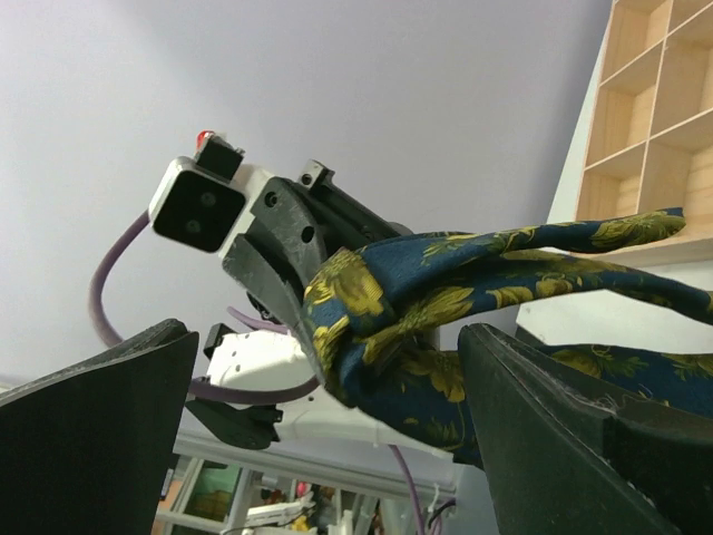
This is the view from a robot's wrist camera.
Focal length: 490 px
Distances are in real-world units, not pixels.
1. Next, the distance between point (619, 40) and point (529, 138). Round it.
About 8 inches.
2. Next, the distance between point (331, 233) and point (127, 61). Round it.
About 26 inches.
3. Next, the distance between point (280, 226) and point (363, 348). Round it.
About 4 inches.
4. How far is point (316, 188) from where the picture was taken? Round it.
About 10 inches.
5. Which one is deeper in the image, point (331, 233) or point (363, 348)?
Point (331, 233).
